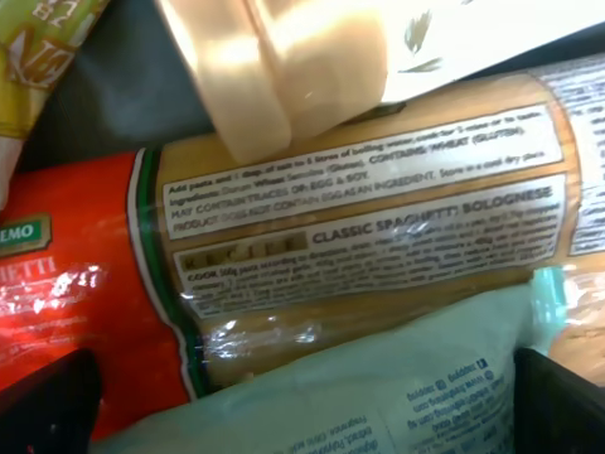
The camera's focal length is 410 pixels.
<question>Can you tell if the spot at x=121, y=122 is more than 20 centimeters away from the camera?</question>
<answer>Nope.</answer>
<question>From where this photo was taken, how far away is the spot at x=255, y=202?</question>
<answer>Around 7.8 centimeters.</answer>
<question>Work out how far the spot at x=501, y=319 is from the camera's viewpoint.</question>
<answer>Around 8.2 centimeters.</answer>
